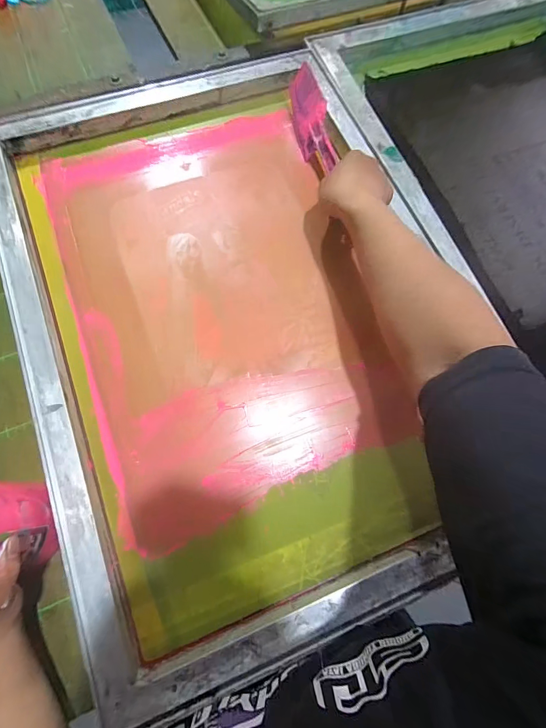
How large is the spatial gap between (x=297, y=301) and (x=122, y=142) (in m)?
0.354

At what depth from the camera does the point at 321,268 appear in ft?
1.364

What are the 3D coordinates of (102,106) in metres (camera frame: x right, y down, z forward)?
(-0.242, -0.359, 0.424)

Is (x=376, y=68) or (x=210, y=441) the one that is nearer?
(x=210, y=441)

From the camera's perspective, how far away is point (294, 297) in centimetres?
40.0

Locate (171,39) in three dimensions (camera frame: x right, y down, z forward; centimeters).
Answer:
(-22.2, -68.6, 66.4)

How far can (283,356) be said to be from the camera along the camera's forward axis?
0.379 metres

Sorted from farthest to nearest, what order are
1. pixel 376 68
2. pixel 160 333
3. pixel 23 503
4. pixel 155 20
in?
pixel 155 20 > pixel 376 68 > pixel 160 333 > pixel 23 503

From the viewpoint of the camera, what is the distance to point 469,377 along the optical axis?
0.240m

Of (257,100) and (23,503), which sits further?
(257,100)

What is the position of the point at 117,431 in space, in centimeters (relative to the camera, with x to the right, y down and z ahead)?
(-17.3, 7.5, 31.7)

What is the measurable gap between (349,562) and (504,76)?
0.815 metres

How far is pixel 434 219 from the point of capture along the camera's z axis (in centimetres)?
45.3

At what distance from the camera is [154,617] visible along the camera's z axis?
273 mm

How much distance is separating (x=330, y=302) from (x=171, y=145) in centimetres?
32.9

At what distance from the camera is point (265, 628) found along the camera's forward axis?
264mm

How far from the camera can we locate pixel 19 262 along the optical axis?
34.1 centimetres

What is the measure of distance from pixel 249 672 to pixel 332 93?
2.365 feet

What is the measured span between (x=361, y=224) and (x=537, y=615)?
0.327 m

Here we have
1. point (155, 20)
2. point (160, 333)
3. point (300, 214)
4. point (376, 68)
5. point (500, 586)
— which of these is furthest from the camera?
point (155, 20)

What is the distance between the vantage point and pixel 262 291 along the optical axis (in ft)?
1.306

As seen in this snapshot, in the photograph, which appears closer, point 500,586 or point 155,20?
point 500,586

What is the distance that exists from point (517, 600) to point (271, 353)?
28.6cm
